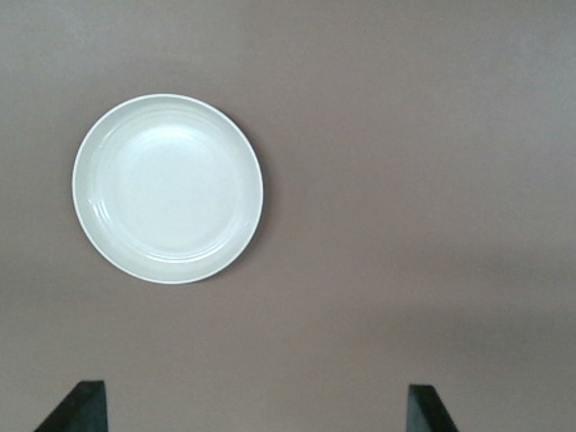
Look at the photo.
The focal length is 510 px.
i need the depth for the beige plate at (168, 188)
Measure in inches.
Looks like 21.6 in.

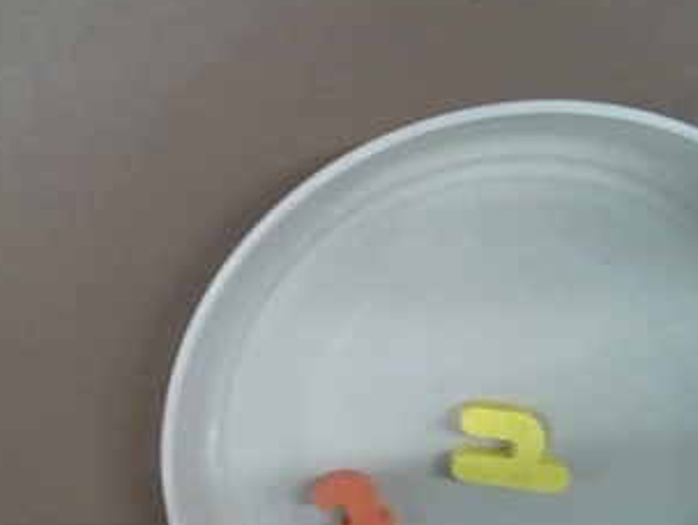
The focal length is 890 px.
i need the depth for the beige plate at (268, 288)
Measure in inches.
Looks like 9.9 in.

